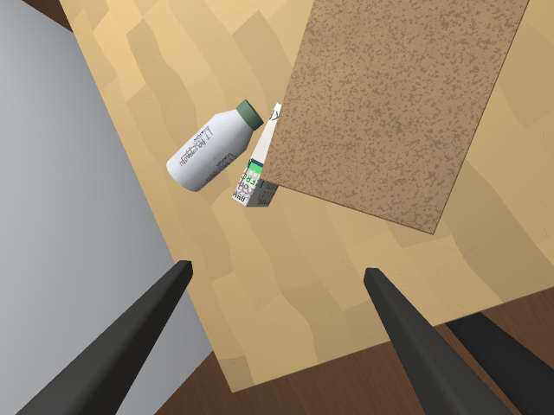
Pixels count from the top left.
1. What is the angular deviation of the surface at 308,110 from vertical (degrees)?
90
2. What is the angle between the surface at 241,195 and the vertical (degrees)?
90
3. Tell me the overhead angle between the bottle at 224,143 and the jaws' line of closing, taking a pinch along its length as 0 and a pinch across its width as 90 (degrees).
37
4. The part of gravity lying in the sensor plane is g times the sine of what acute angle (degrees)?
18
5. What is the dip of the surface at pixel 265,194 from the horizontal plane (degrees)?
90
